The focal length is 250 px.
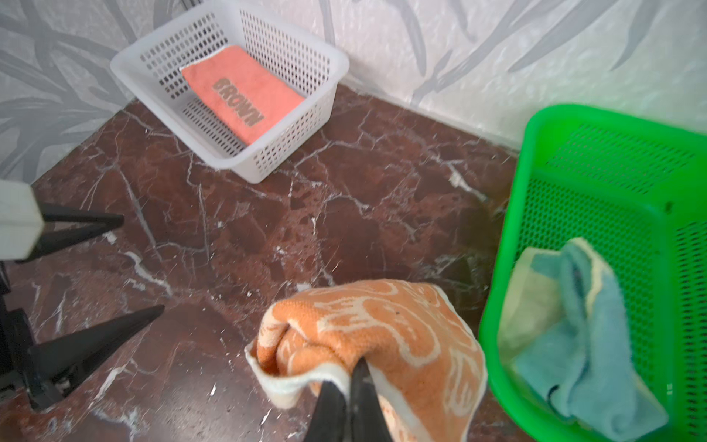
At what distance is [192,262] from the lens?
1.222ft

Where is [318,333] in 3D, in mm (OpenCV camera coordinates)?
(-13, 38, 89)

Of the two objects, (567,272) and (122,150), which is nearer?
(567,272)

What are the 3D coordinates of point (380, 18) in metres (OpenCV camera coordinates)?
(0.045, -0.324, 0.431)

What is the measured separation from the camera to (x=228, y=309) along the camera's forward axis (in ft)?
1.13

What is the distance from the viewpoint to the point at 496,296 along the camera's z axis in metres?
0.25

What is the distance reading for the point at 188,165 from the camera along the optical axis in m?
0.45

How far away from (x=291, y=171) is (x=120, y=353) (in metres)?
0.34

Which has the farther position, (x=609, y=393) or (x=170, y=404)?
(x=170, y=404)

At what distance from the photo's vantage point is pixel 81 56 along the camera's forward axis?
19.24 inches

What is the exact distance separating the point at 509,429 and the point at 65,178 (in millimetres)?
789

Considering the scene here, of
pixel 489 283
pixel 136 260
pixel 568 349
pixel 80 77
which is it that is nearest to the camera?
pixel 568 349

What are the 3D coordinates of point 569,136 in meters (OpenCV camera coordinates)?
(0.304, -0.112, 0.365)

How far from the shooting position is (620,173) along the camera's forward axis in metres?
0.37

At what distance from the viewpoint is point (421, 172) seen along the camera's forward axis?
16.91 inches

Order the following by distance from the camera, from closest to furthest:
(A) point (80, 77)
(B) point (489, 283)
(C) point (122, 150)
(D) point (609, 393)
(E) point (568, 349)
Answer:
1. (D) point (609, 393)
2. (E) point (568, 349)
3. (B) point (489, 283)
4. (C) point (122, 150)
5. (A) point (80, 77)

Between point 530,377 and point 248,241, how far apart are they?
380 millimetres

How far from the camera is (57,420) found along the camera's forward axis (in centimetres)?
29.3

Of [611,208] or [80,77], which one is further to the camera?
[80,77]

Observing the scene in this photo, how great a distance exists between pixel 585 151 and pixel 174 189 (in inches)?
25.68

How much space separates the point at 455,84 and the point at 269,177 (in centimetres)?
36.3

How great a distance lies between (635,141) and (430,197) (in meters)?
0.26

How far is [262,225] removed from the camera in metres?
0.40
